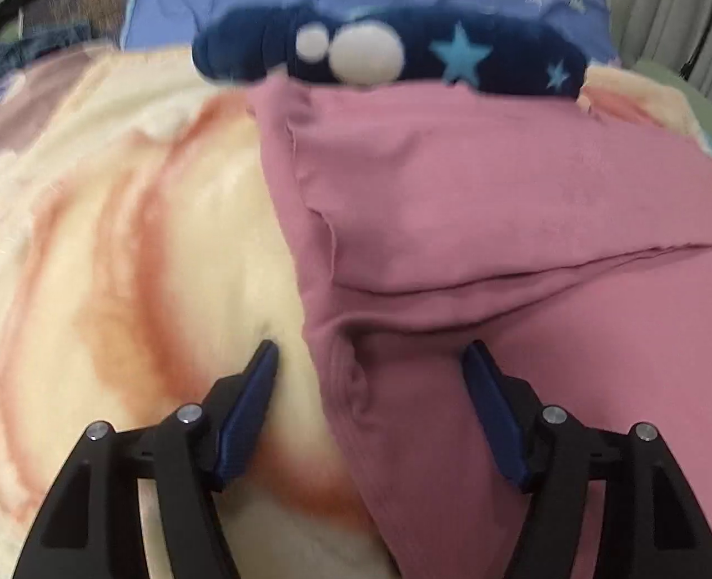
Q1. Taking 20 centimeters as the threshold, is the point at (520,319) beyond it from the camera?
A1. No.

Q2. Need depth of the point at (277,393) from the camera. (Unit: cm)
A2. About 11 centimeters.

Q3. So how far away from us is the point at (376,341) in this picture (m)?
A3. About 0.12 meters.

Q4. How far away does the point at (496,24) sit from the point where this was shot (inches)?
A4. About 8 inches.

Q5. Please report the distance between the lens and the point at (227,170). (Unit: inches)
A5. About 6 inches.

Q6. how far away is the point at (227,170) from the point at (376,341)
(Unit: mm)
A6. About 111 millimeters.

